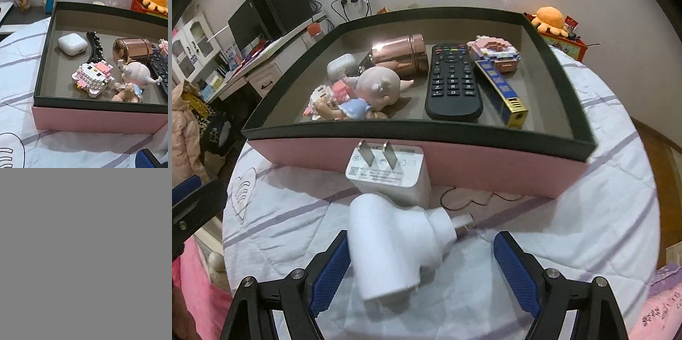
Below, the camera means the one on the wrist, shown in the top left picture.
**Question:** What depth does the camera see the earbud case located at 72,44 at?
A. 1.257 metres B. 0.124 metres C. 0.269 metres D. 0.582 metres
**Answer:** C. 0.269 metres

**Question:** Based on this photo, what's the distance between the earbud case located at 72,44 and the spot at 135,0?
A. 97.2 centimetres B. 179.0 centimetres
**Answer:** A. 97.2 centimetres

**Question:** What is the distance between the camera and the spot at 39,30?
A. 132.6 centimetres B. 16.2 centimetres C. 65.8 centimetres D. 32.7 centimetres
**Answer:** D. 32.7 centimetres

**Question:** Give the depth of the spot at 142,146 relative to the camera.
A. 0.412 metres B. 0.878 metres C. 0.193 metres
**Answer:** C. 0.193 metres

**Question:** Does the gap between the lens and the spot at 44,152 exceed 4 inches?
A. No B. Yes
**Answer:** B. Yes

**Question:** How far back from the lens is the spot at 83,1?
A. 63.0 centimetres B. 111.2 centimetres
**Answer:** B. 111.2 centimetres

